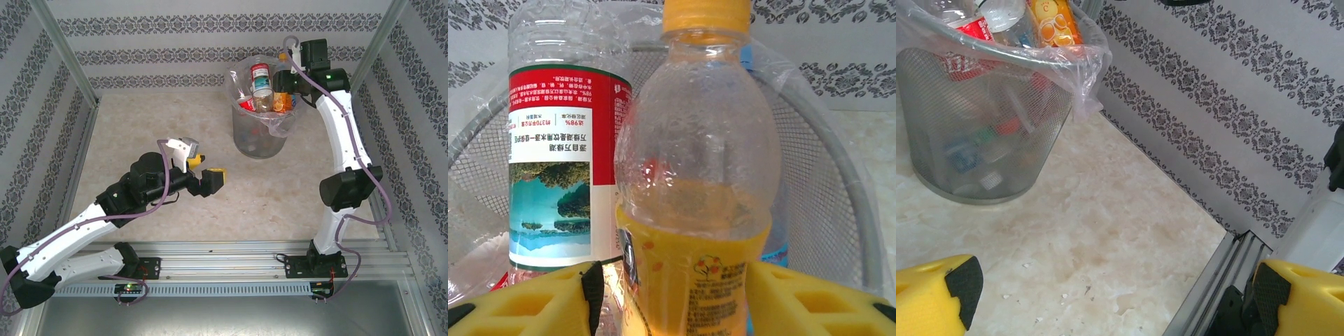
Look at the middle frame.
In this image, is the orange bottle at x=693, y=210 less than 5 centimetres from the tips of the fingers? Yes
